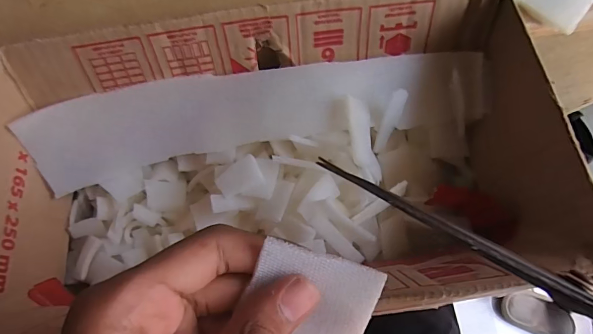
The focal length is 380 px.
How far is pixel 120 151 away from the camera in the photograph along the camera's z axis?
0.840 ft

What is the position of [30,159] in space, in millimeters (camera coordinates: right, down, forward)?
(-167, -4, 239)

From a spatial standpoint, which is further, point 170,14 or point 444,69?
point 170,14

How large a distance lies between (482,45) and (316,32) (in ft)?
0.346

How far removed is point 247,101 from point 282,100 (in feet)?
0.074

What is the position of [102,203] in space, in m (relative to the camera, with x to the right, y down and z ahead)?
(-0.134, 0.025, 0.262)

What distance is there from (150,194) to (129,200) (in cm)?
1.6

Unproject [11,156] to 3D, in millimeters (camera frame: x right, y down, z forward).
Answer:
(-170, -6, 226)

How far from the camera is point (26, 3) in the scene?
281 millimetres

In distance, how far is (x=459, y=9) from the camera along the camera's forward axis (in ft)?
0.780

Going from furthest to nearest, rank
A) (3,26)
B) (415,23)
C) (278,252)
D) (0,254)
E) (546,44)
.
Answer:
(546,44)
(3,26)
(415,23)
(0,254)
(278,252)

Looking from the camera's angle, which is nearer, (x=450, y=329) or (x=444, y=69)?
(x=444, y=69)

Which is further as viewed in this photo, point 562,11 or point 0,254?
point 562,11

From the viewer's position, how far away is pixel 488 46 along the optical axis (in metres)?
0.242

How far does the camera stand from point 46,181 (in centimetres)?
24.7

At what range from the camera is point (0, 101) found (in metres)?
0.224

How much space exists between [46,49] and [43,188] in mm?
87

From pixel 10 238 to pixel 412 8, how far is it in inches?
10.69

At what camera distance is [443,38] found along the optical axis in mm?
251

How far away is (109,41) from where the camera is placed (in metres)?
0.227

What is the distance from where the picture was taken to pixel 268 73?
24.2 cm

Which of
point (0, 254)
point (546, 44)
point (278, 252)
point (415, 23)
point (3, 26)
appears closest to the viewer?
point (278, 252)

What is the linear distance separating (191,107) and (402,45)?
14.4 cm
